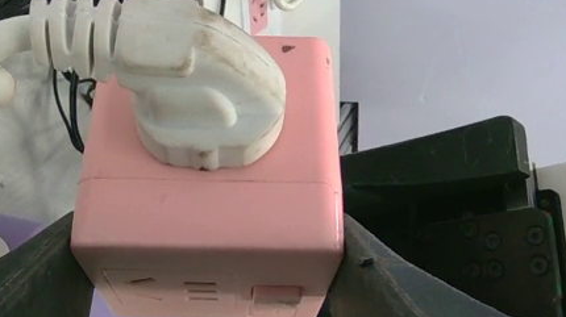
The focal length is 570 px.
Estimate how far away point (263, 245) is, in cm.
11.8
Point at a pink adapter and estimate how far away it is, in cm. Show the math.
Pixel: (199, 243)
Edge pixels: (80, 180), (340, 180)
Size in the image = 340 - 80 = 260 px
Actual size ≈ 5.6 cm
Distance from the camera = focal length × actual size / size in the image = 570 × 5.6 / 260 = 12.3 cm
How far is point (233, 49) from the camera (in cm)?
10.7
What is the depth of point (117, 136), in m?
0.125
